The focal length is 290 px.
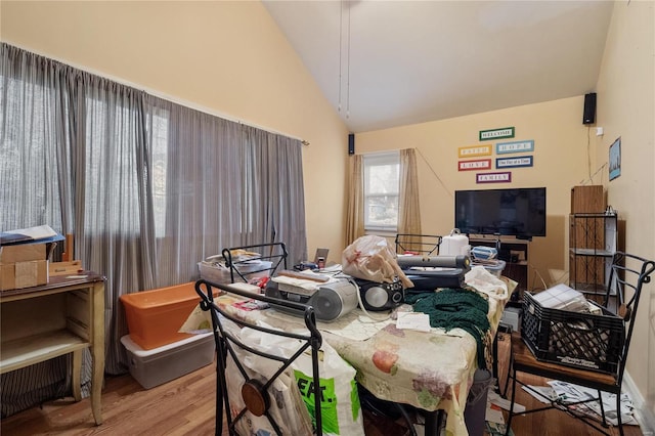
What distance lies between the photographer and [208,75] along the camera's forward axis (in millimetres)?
2668

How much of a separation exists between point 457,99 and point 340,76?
4.96 feet

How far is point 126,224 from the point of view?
6.78ft

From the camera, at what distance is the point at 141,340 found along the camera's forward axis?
1897 millimetres

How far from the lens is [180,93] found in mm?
2451

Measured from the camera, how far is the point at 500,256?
3.18m

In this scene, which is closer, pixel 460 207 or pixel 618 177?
pixel 618 177

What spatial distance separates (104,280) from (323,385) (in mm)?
1431

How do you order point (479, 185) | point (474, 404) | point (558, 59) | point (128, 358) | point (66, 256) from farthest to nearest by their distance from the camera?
point (479, 185), point (558, 59), point (128, 358), point (66, 256), point (474, 404)

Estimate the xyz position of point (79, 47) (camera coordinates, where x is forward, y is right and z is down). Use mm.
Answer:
(1886, -1593, -1094)

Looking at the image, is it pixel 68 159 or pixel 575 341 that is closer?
pixel 575 341

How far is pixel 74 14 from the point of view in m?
1.85

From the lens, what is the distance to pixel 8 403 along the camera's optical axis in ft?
5.26

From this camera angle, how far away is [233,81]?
2.91 metres

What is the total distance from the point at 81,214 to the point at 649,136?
3.32 meters

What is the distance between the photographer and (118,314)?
6.66 feet

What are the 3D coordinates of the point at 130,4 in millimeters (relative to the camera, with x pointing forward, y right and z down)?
(2117, -1420, -1538)

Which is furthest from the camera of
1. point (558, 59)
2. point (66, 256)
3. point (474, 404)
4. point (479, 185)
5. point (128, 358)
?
point (479, 185)

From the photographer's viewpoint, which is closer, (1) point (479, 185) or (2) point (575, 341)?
(2) point (575, 341)

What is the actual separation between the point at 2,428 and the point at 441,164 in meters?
4.46

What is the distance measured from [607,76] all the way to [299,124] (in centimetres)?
308

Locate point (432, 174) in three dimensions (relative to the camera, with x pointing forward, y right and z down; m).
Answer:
(4.08, 1.46, -0.60)

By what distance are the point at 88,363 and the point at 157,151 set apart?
1502 mm
